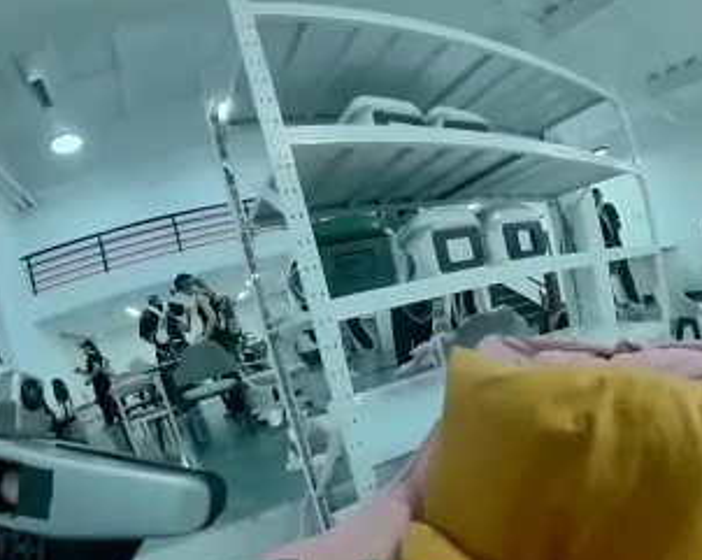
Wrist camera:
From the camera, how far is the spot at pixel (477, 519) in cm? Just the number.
42.2

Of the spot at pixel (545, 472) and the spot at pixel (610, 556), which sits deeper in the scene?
spot at pixel (545, 472)

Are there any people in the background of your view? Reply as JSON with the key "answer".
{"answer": "yes"}

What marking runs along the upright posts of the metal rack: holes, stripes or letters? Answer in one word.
Holes

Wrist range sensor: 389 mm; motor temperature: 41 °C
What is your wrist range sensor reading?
It reads 389 mm.

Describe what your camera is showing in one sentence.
A large indoor room with a white metal shelving rack holding boxy items, a yellow cushion-like object and pink fabric in the foreground, and people standing near tables and chairs in the background.

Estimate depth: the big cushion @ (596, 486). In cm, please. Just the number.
29.7

